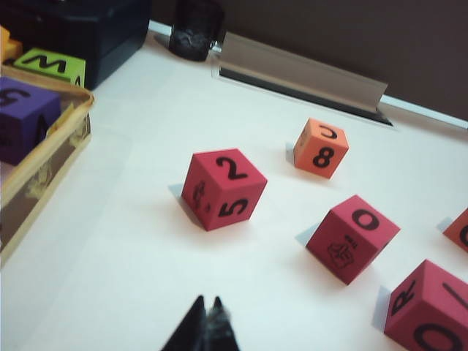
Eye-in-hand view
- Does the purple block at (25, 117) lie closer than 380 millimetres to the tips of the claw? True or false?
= True
